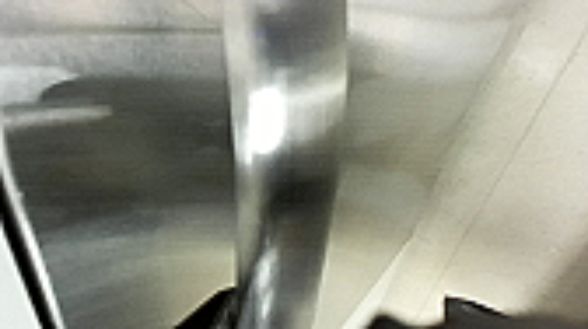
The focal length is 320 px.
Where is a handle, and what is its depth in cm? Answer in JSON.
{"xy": [285, 152], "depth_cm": 10.2}
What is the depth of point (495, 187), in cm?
73.0
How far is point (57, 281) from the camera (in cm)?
12.6
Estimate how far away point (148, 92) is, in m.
0.12
